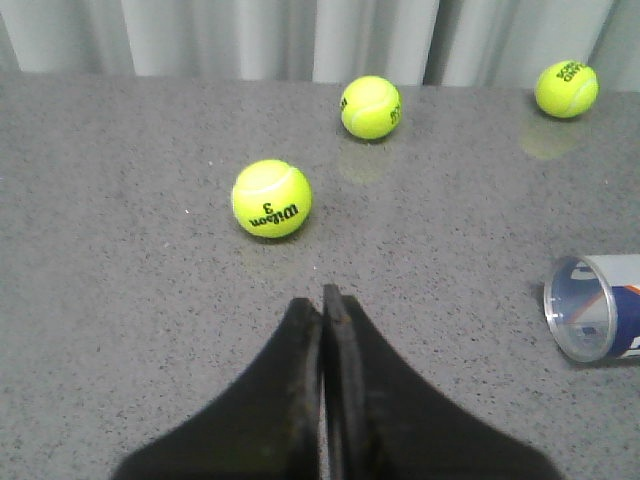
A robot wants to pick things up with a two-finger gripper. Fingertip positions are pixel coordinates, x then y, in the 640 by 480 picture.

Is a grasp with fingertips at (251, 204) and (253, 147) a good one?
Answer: No

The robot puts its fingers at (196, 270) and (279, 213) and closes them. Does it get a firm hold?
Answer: No

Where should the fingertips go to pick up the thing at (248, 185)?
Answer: [[222, 203], [319, 196]]

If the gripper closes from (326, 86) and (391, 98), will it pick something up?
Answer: No

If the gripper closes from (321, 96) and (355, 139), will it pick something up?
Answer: No

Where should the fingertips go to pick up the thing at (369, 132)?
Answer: [[335, 105], [403, 117]]

